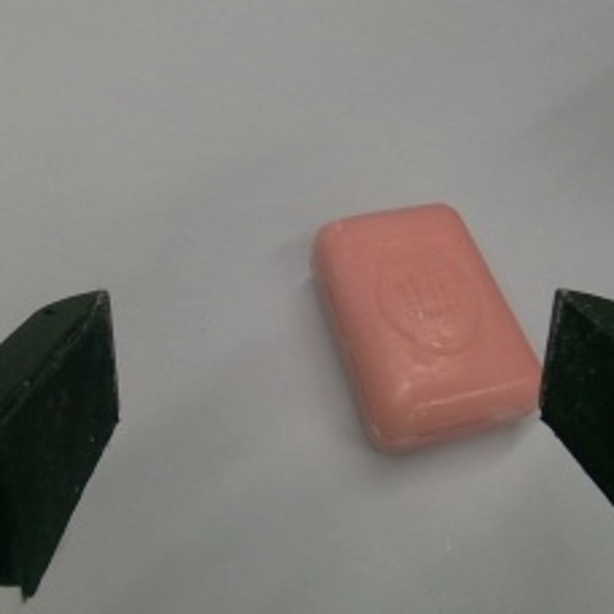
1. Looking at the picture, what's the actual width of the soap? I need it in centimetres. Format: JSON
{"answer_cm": 5.4}
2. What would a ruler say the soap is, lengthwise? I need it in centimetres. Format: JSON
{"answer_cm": 7.7}
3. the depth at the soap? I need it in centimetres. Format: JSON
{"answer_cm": 17.6}
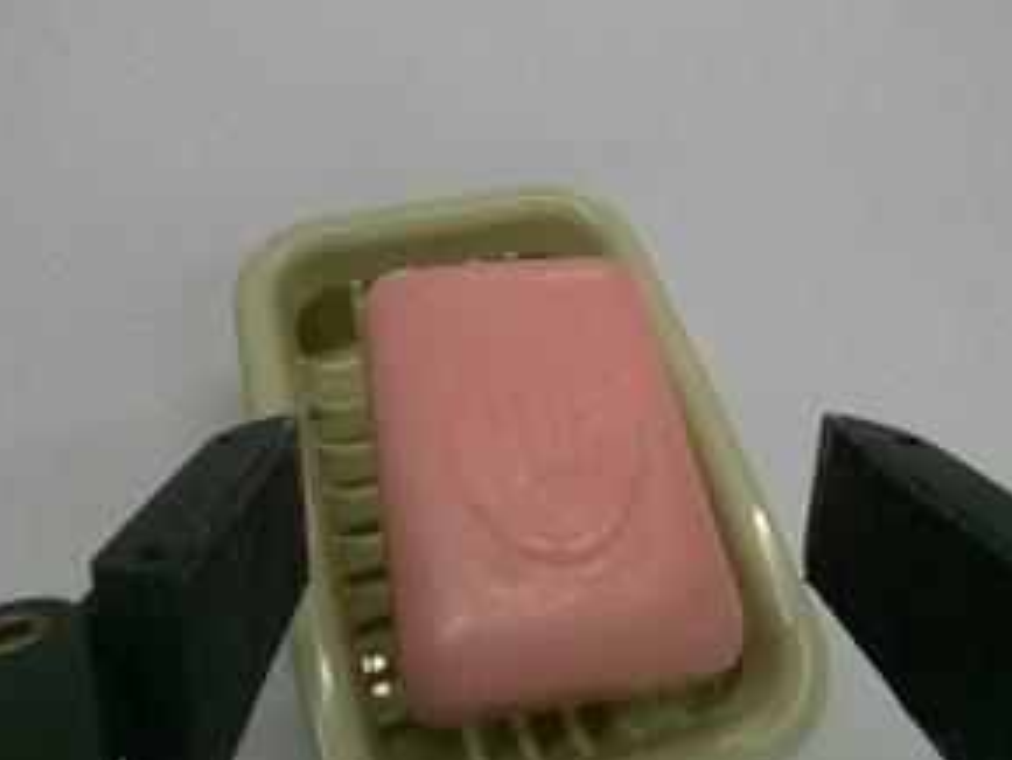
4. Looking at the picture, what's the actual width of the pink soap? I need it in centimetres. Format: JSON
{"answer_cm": 5.2}
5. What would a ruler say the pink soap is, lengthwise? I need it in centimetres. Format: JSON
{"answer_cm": 7.6}
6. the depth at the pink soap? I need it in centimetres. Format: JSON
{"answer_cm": 11.9}
